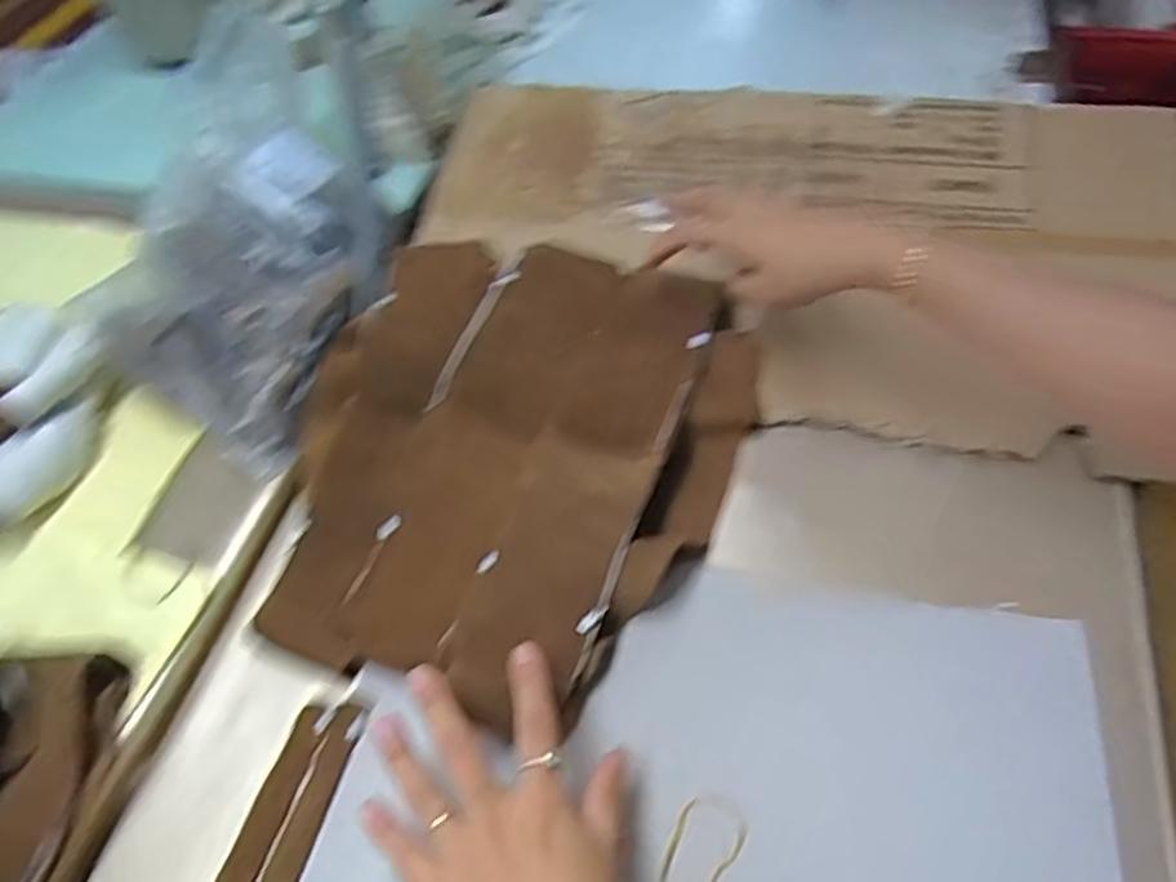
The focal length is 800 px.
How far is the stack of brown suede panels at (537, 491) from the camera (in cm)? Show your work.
Edge pixels: (671, 272), (495, 735)
Physical span ≈ 32.5 cm
Span in the image = √((671 - 495)² + (735 - 272)²) = 495 px
Depth = focal length × physical span / span in the image = 800 × 32.5 / 495 = 52.5 cm
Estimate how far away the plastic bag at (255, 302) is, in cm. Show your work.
Edge pixels: (322, 147), (177, 406)
Physical span ≈ 21.8 cm
Span in the image = √((322 - 177)² + (406 - 147)²) = 297 px
Depth = focal length × physical span / span in the image = 800 × 21.8 / 297 = 58.7 cm
